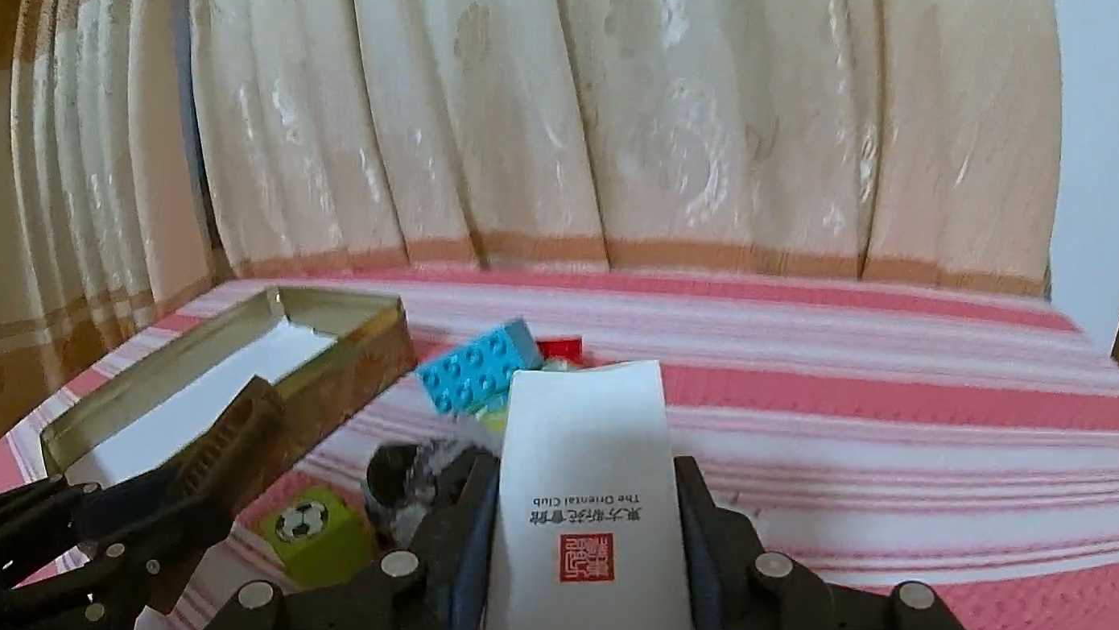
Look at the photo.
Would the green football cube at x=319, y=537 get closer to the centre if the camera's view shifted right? No.
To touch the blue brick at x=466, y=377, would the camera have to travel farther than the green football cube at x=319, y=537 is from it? Yes.
